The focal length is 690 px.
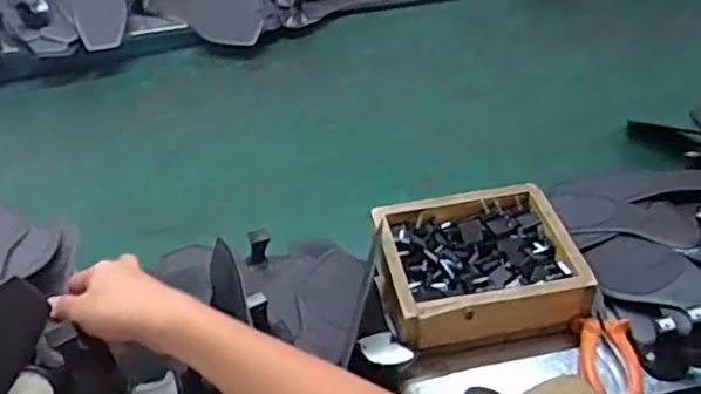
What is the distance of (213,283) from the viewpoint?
0.667m

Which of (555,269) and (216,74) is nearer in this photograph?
(555,269)

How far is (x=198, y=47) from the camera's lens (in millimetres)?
1086

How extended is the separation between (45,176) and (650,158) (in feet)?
2.945

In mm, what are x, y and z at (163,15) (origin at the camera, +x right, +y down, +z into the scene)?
(-312, -302, 1146)

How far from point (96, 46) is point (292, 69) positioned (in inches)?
11.82

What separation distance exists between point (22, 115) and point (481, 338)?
0.816 metres

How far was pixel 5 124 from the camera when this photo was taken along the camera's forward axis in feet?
3.510

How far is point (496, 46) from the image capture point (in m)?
1.004

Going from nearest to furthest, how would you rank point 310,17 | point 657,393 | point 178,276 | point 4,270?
point 4,270
point 657,393
point 178,276
point 310,17

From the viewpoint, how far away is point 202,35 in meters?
1.091

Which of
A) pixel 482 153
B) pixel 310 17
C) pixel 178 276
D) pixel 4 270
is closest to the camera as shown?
pixel 4 270

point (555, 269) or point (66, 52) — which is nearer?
point (555, 269)

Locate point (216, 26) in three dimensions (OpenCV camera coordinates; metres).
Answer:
(-0.214, -0.272, 1.096)

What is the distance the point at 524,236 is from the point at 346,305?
0.197m

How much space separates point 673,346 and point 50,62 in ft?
3.059

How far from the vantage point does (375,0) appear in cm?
115.8

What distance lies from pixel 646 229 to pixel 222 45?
0.680 meters

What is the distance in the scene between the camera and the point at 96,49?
104.8 cm

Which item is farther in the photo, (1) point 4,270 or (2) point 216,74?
(2) point 216,74

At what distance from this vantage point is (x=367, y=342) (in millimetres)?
631

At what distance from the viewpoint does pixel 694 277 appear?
2.152 feet

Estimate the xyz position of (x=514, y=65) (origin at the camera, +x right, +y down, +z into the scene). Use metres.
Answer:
(0.241, -0.194, 1.011)
